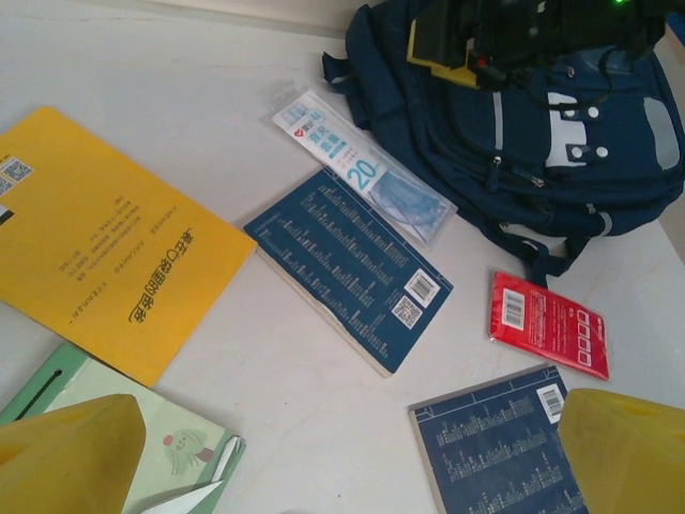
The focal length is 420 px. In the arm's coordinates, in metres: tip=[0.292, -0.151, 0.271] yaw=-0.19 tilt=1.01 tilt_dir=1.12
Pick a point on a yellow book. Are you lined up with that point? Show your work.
Yellow book: at (108, 237)
Going straight down, the gripper lands at: (226, 457)
Error right in the image: about -0.107 m
Error up in the image: about 0.154 m
Image right, in the arm's axes = (cos(yaw), sin(yaw)) = (cos(-0.19), sin(-0.19)) = (0.982, -0.189)
Image up, in the arm's axes = (-sin(yaw), cos(yaw)) = (0.189, 0.982)
Move = error right * image right + error up * image up = -0.107 * (0.982, -0.189) + 0.154 * (0.189, 0.982) = (-0.076, 0.171) m
Goal = tip + move = (0.292, -0.151) + (-0.076, 0.171) = (0.216, 0.020) m
Distance to move = sqrt((-0.076)^2 + 0.171^2) = 0.187 m
Lined up (within 0.02 m)? 0.187 >= 0.02, so no
